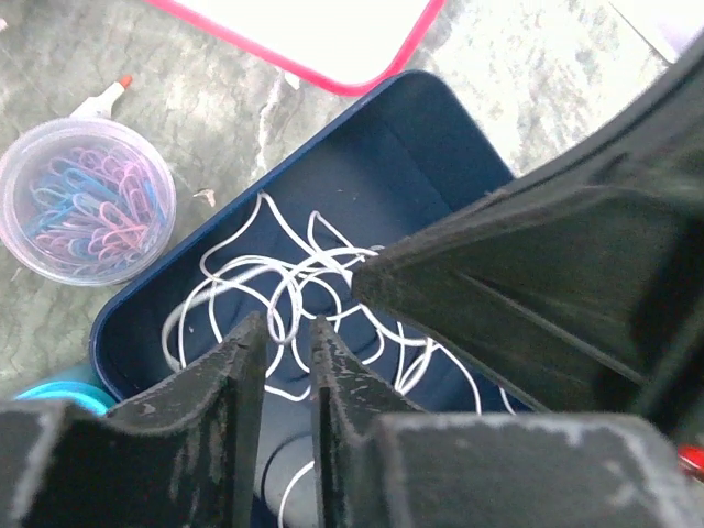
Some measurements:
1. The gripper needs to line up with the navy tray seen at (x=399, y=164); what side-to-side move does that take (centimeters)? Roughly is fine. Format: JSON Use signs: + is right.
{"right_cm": 6}
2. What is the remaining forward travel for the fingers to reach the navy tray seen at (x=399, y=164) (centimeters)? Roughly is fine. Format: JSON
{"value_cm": 13}
